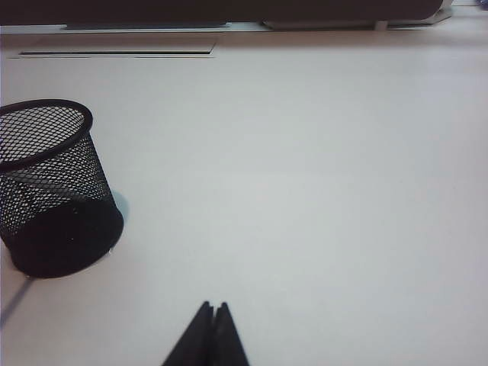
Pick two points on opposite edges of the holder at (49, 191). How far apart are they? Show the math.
Physical size ≈ 12.8 cm
Edges: (61, 100), (61, 276)
Size in pixels = 276 - 100 = 176 px
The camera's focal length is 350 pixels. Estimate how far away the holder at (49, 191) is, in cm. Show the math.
Depth = focal length × physical size / size in pixels = 350 × 12.8 / 176 = 25.5 cm
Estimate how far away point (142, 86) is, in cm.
52.0
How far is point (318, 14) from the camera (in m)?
0.696
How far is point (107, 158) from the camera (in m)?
0.370
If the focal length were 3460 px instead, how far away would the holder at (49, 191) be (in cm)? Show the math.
Depth = focal length × physical size / size in pixels = 3460 × 12.8 / 176 = 251.6 cm
